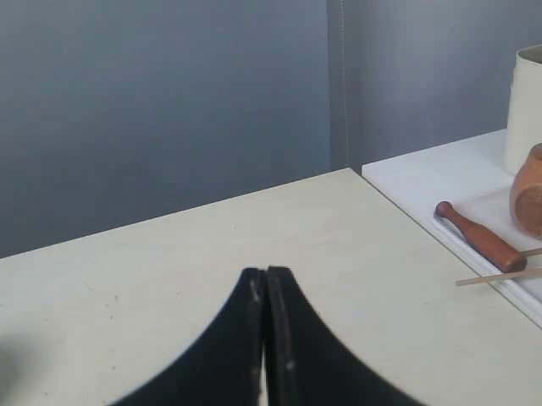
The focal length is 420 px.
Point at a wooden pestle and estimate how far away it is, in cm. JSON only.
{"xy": [479, 235], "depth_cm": 53.5}
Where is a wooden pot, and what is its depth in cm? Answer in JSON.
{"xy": [529, 194], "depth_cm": 53.6}
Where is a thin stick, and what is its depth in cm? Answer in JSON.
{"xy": [501, 276], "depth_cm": 48.8}
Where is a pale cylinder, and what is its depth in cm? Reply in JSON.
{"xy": [525, 106], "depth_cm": 63.1}
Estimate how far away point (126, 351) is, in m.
0.483
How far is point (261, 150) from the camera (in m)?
1.031
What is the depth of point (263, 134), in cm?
101.5
